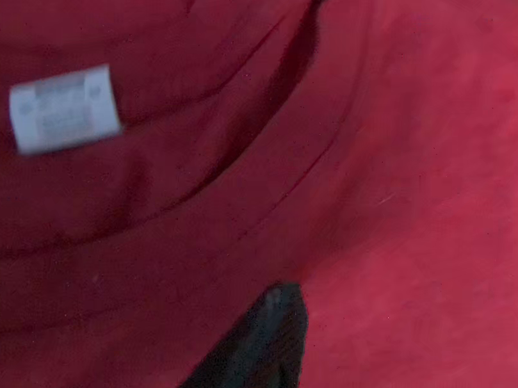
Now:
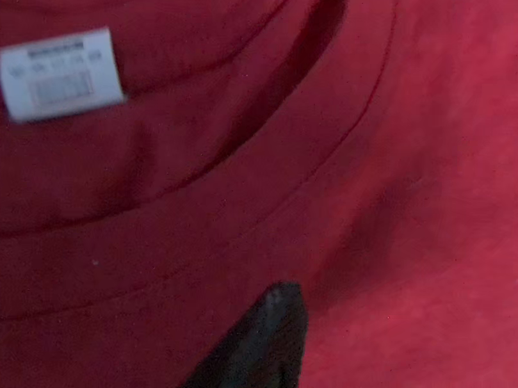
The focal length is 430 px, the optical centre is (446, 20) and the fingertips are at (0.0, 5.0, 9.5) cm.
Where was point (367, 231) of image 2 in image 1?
[342, 243]
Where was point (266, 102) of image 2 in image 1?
[247, 130]
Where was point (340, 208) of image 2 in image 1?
[316, 223]
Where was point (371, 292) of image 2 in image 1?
[347, 298]
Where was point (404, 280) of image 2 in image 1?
[377, 288]
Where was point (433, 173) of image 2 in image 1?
[401, 190]
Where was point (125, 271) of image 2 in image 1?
[122, 285]
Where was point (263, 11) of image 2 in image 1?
[245, 47]
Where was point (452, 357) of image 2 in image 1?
[422, 357]
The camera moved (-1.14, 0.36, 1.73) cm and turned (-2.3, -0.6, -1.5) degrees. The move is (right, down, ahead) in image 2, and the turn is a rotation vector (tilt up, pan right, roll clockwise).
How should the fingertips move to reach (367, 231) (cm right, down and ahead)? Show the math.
Same point in image 1: (342, 243)
Lens distortion: small
Corrected for the turn = (342, 243) rotated by (2.3, 0.6, 1.5) degrees = (343, 218)
Disparity in x = 343 − 367 = -24 px
Pixels from centre = 343 − 446 = -103 px
Depth = (focal length × move right − pixels from centre × move ahead) ÷ disparity = (430 × (-1.14) − (-103) × 1.73) ÷ (-24) = (-490.2 − (-178.19)) ÷ (-24) = -312.01 ÷ (-24) = 13.0 cm
Right of the camera ≈ -2.4 cm
Down from the camera ≈ 6.0 cm
Offset = (right, down, depth) − fingertips = (-2.4, 6.0, 13.0) − (0.0, 5.0, 9.5) = (-2.4, 1.0, 3.5) cm
Is that point where the fingertips would close? no
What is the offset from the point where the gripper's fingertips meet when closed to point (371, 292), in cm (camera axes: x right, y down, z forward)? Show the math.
Same point in image 1: (347, 298)
Lens distortion: small
Corrected for the turn = (347, 298) rotated by (2.3, 0.6, 1.5) degrees = (347, 271)
Disparity in x = 347 − 371 = -24 px
Pixels from centre = 347 − 446 = -99 px
Depth = (focal length × move right − pixels from centre × move ahead) ÷ disparity = (430 × (-1.14) − (-99) × 1.73) ÷ (-24) = (-490.2 − (-171.27)) ÷ (-24) = -318.93 ÷ (-24) = 13.3 cm
Right of the camera ≈ -2.3 cm
Down from the camera ≈ 7.9 cm
Offset = (right, down, depth) − fingertips = (-2.3, 7.9, 13.3) − (0.0, 5.0, 9.5) = (-2.3, 2.9, 3.8) cm
Is that point where the fingertips would close? no
